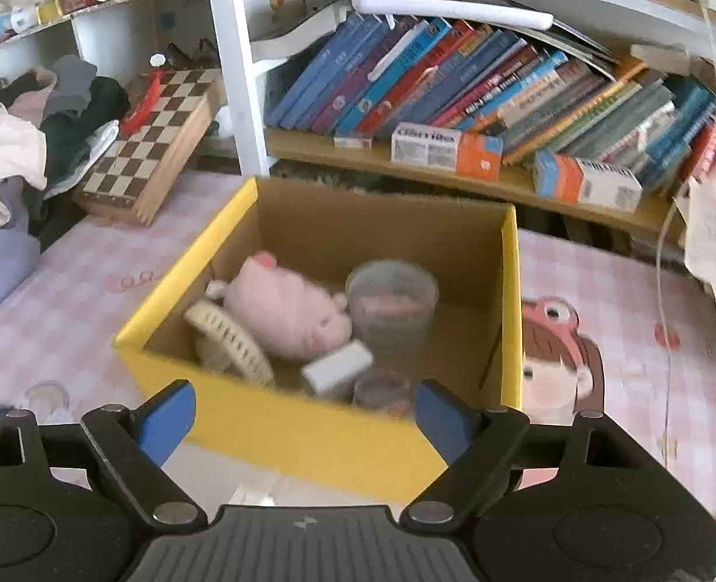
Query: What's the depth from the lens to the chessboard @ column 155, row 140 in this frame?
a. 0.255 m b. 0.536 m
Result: b. 0.536 m
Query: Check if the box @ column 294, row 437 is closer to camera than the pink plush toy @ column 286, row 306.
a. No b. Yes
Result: b. Yes
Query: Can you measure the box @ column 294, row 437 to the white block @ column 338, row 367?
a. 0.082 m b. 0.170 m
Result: a. 0.082 m
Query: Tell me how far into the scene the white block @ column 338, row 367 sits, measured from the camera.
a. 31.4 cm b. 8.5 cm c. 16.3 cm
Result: a. 31.4 cm
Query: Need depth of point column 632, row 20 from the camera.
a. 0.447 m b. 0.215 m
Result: a. 0.447 m
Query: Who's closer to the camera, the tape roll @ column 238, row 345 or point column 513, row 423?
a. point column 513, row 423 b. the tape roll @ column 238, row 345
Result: a. point column 513, row 423
